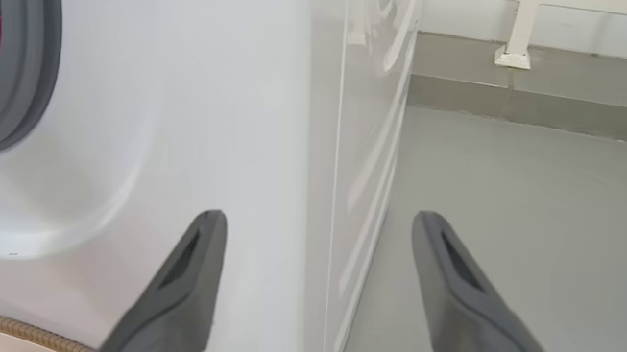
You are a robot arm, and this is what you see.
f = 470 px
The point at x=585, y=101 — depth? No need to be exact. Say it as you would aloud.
Eight hundred eighty-nine millimetres

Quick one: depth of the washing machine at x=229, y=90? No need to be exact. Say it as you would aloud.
One hundred eighty-six millimetres

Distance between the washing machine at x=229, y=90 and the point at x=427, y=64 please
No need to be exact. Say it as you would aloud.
Eight hundred twenty-nine millimetres

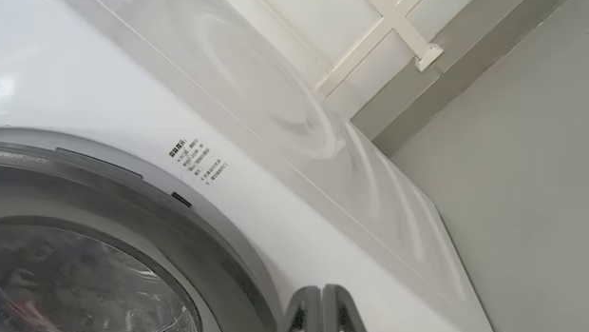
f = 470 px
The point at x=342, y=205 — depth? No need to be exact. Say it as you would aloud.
Four hundred eighty-six millimetres

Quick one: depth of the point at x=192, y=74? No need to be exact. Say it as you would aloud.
Four hundred thirty-one millimetres

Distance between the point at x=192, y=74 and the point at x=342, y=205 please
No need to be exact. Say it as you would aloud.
One hundred ninety-five millimetres

